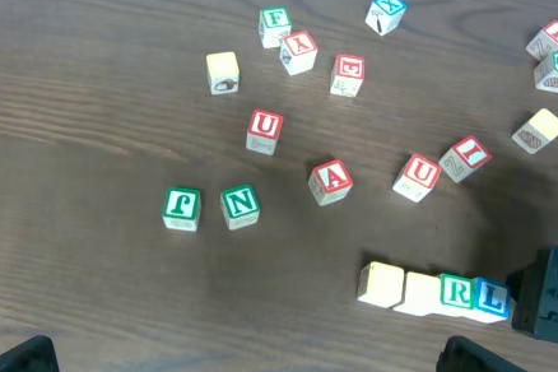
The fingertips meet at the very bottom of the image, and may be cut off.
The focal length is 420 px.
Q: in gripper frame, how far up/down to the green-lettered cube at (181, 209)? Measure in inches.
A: down: 3.5
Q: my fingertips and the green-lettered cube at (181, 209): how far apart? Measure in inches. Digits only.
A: 11.2
